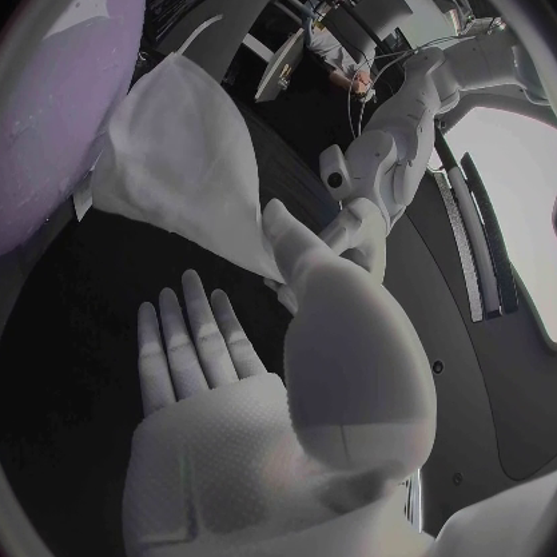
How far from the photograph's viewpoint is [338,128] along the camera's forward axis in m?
2.12

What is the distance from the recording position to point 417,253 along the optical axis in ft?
4.77

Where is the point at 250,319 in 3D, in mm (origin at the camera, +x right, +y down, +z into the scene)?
(-112, 131, 703)

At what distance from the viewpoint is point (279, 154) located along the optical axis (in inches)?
71.02

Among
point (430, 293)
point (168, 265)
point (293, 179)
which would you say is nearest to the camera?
point (168, 265)

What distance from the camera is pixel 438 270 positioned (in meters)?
1.23

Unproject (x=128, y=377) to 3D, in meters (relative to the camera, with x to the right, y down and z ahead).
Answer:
(-0.401, 0.204, 0.350)

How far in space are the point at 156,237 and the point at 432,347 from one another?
5.920 feet

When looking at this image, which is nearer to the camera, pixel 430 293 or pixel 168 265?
pixel 168 265

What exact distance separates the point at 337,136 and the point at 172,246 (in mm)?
2520

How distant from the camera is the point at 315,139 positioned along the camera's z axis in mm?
2227

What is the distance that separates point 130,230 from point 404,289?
77.03 inches

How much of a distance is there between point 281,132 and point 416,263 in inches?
80.91

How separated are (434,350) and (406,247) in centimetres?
88.7

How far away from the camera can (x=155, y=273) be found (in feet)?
1.71

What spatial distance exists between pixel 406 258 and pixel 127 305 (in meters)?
2.07

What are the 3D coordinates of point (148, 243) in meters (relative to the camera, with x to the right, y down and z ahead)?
(-0.459, -0.105, 0.539)

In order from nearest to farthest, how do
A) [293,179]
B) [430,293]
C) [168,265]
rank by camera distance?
[168,265] < [430,293] < [293,179]

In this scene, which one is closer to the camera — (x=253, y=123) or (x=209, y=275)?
(x=209, y=275)

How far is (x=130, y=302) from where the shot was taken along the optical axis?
1.405 ft

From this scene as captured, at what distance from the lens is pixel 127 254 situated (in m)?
0.47

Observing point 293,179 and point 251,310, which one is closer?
point 251,310

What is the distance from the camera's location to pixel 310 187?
1980 millimetres
